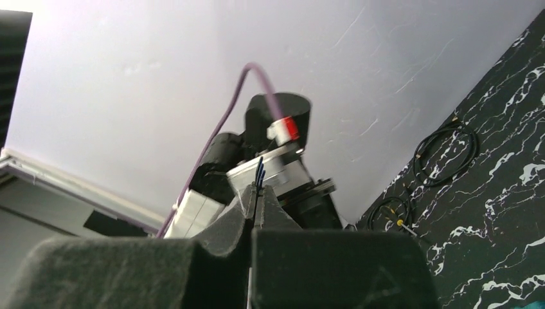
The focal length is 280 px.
Depth check: is the spot at pixel x=530, y=190 in front of the spot at pixel x=326, y=94 from the camera's point of view?
Options: No | Yes
-> Yes
Is the spot at pixel x=99, y=46 more in the foreground than the spot at pixel x=137, y=192?
Options: No | Yes
-> Yes
If you stretched a string from the spot at pixel x=367, y=181 straight to the spot at pixel x=530, y=190, how long would it be?
Options: 10 centimeters | 5 centimeters | 36 centimeters | 19 centimeters
-> 36 centimeters
Is the spot at pixel x=367, y=181 or the spot at pixel x=159, y=72 the nearer one?
Options: the spot at pixel x=159, y=72 | the spot at pixel x=367, y=181
-> the spot at pixel x=159, y=72
the depth at the spot at pixel x=47, y=111?
Options: 99 centimeters | 34 centimeters | 48 centimeters | 69 centimeters
-> 69 centimeters
What is the direct line distance between the spot at pixel x=137, y=192 and the spot at pixel x=326, y=94?
Options: 119 centimeters | 58 centimeters
-> 58 centimeters
Estimate how far the spot at pixel x=99, y=46 lies from the spot at pixel x=47, y=111 in the physical scene.
Options: 5 centimeters | 14 centimeters | 23 centimeters | 8 centimeters
-> 23 centimeters
